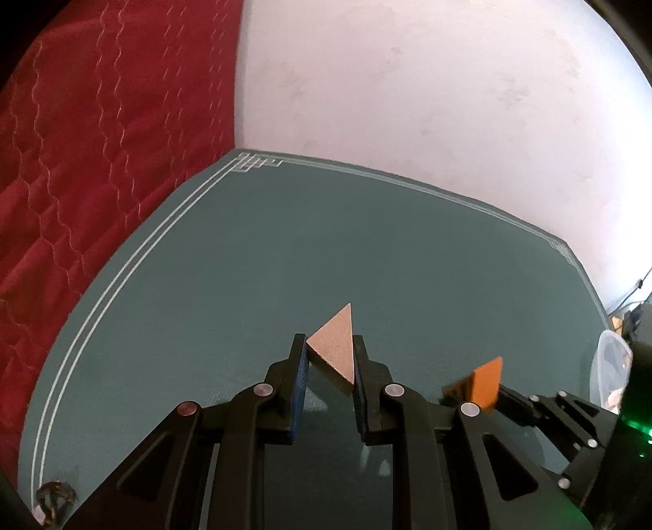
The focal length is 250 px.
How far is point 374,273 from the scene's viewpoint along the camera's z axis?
0.235m

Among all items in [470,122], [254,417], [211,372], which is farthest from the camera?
[470,122]

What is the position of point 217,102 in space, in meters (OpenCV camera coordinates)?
(-0.178, -0.285, 0.312)

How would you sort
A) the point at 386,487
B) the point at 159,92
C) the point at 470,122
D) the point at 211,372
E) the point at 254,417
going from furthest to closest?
the point at 470,122 > the point at 159,92 > the point at 211,372 > the point at 386,487 > the point at 254,417

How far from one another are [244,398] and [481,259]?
1.023 ft

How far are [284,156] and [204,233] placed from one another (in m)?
0.238

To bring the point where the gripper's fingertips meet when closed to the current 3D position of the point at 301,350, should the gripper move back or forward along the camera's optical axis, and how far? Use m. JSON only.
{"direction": "back", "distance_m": 0.028}

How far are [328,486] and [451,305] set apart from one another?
18.8cm

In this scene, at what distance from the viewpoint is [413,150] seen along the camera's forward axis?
0.403m

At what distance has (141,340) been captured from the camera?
15.3 centimetres

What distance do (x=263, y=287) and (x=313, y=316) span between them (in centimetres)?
5.0

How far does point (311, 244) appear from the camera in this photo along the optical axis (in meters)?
0.252

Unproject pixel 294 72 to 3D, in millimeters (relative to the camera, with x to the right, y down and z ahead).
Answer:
(-59, -375, 348)

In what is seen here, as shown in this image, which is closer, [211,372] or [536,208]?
[211,372]

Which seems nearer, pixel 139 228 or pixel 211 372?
pixel 211 372

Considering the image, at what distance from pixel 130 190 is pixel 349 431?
1.051ft

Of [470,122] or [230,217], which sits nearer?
[230,217]

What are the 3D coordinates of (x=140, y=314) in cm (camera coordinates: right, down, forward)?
(-15.6, 3.2, 16.8)

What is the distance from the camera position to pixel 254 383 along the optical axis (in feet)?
0.492

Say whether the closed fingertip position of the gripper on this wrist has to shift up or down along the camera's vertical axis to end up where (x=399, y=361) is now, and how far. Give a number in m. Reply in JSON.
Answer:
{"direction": "down", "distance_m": 0.029}

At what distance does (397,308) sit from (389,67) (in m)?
0.400

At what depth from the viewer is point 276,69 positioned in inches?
13.66

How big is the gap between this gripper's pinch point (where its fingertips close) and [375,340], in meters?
0.068

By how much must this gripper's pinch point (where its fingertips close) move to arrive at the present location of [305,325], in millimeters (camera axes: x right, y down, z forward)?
(-16, 2, 57)

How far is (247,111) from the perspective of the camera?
415 mm

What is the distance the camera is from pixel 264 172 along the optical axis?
13.98 inches

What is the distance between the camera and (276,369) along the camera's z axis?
93 mm
